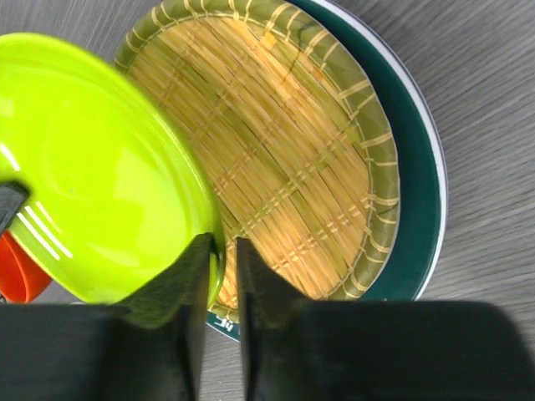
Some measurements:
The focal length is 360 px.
Sideways direction for the lime-green plate at x=68, y=134 to reach alignment with the gripper, in image terms: right.
The gripper is, relative to the teal-rimmed plate at x=402, y=281 in this image, on the left.
Left/right direction to push the tan plate at x=257, y=83 to the lime-green plate at x=68, y=134: left.
Vertical direction in the photo, the teal-rimmed plate at x=402, y=281 to the lime-green plate at x=68, y=134: up.
The way the teal-rimmed plate at x=402, y=281 must go, vertically in the frame, to land at the tan plate at x=257, y=83 is up.
